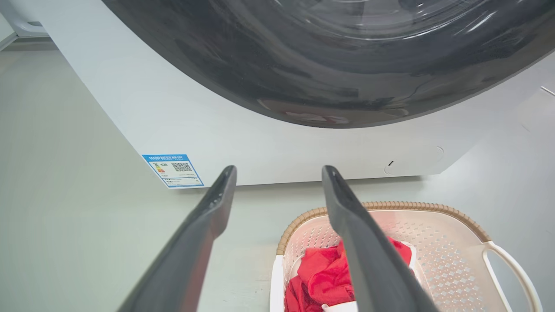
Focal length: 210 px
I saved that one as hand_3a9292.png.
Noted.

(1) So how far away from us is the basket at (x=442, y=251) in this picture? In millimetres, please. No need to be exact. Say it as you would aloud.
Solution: three hundred twenty-four millimetres
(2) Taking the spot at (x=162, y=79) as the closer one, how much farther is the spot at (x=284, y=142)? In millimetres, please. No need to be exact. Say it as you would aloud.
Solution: one hundred nine millimetres
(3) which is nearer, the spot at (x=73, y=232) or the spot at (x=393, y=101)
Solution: the spot at (x=393, y=101)
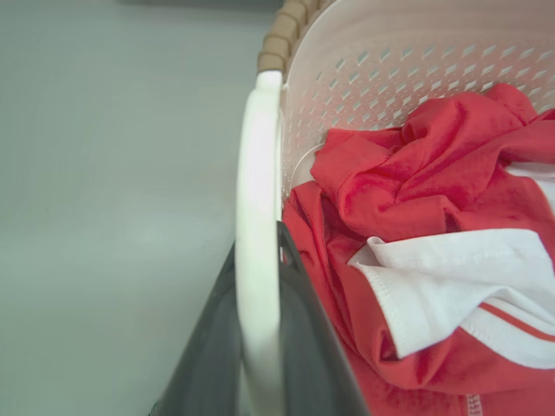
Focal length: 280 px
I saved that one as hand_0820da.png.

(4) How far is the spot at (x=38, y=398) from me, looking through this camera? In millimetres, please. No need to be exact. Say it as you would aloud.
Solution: two hundred eighty-two millimetres
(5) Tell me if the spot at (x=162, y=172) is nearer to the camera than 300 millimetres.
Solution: no
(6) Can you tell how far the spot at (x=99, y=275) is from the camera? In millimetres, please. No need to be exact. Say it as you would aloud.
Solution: three hundred twenty-three millimetres
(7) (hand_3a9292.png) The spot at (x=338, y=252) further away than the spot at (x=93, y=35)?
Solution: yes
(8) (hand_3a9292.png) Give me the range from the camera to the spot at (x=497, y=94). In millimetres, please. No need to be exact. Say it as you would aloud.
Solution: two hundred eighty-two millimetres
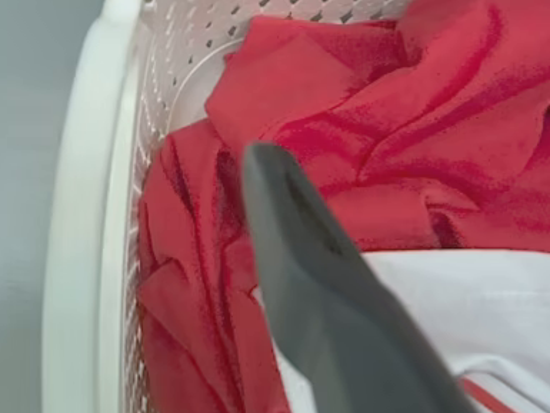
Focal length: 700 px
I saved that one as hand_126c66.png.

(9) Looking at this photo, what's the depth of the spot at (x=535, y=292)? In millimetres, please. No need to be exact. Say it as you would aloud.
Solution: two hundred nineteen millimetres
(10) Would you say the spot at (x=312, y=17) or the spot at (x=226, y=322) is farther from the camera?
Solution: the spot at (x=312, y=17)
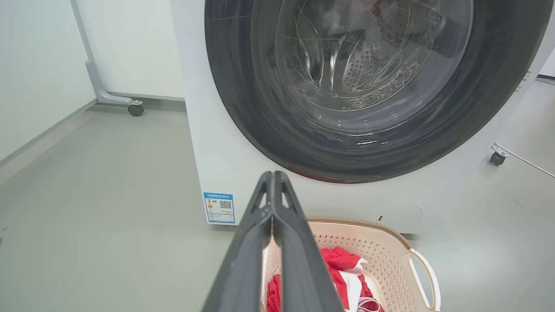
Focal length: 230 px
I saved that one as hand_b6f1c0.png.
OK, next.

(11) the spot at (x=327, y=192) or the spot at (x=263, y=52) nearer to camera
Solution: the spot at (x=263, y=52)
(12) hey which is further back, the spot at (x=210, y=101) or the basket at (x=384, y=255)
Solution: the basket at (x=384, y=255)
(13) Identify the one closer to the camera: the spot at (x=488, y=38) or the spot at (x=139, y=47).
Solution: the spot at (x=488, y=38)
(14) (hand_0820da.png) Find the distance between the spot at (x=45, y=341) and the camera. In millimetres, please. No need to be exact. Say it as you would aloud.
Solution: two hundred ninety-eight millimetres
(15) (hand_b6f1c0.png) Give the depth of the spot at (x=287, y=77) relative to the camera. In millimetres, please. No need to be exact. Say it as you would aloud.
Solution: four hundred millimetres
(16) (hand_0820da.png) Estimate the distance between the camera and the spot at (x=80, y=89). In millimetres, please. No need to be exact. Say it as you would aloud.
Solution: three hundred sixty-five millimetres
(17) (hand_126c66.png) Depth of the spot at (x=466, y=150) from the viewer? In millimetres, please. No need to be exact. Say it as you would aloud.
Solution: two hundred thirty-five millimetres
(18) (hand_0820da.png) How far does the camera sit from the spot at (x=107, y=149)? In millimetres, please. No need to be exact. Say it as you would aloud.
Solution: three hundred sixty millimetres
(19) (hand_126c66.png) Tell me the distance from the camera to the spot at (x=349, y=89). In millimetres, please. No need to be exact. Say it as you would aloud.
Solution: two hundred thirty-five millimetres
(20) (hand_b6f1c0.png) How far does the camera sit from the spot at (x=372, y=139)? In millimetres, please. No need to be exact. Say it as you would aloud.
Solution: four hundred fifty-two millimetres
